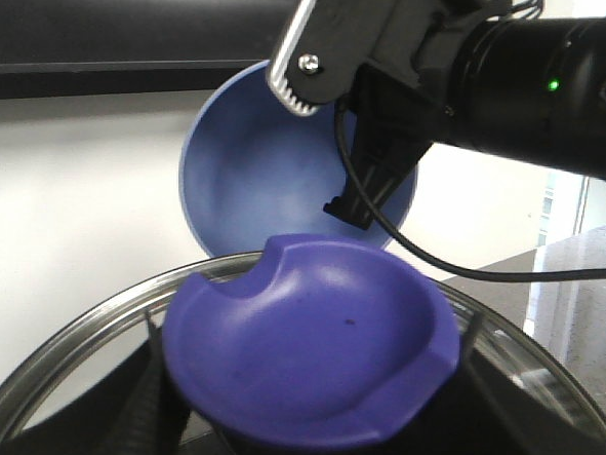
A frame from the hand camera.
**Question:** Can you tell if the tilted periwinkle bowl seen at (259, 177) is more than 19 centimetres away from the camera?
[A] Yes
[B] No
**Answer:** A

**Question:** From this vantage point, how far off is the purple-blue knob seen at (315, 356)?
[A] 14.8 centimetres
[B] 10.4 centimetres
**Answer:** B

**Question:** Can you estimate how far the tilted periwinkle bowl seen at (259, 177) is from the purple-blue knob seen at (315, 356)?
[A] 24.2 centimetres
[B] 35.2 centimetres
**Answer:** A

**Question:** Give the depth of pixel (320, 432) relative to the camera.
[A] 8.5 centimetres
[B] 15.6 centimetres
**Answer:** A

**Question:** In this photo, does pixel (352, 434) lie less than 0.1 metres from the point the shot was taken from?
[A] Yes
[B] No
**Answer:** A

